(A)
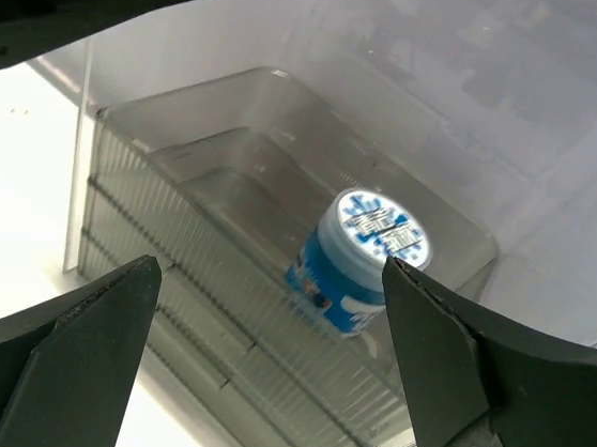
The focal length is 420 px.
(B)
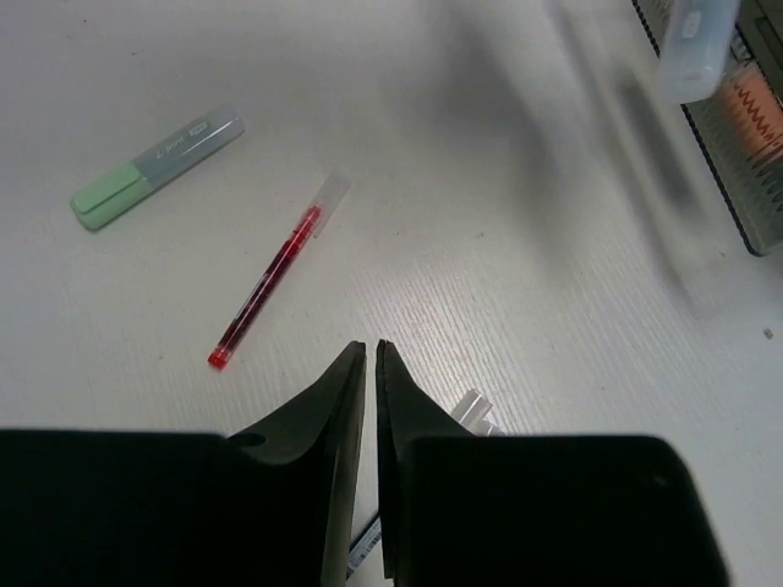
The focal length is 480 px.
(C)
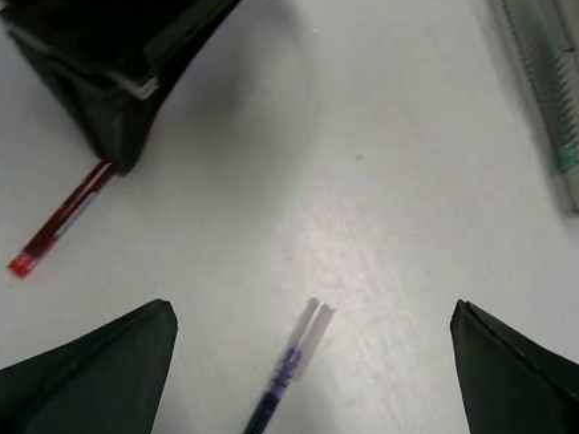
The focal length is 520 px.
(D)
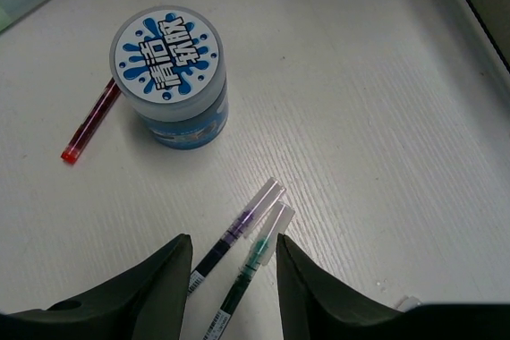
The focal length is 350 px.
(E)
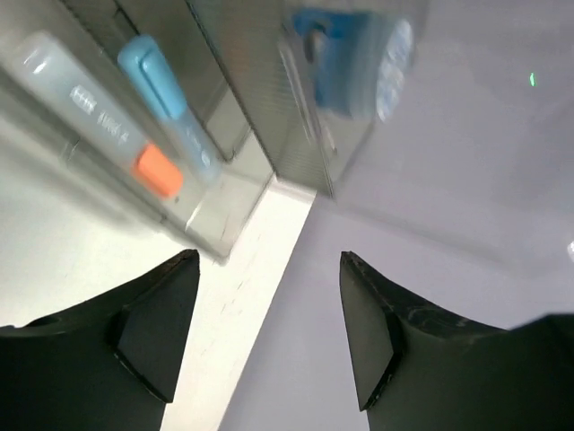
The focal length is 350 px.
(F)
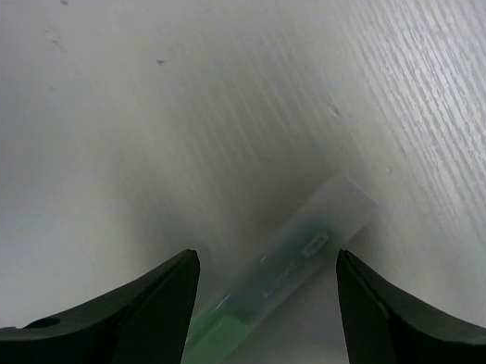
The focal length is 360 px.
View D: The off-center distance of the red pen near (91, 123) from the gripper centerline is 10.8 cm to the left.
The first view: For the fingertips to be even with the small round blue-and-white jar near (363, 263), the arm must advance 4.2 cm.
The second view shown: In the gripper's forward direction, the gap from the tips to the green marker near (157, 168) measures 17.2 cm.
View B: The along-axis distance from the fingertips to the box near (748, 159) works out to 14.1 cm.
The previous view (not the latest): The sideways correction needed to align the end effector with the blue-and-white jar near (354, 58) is 5.0 cm to the right.
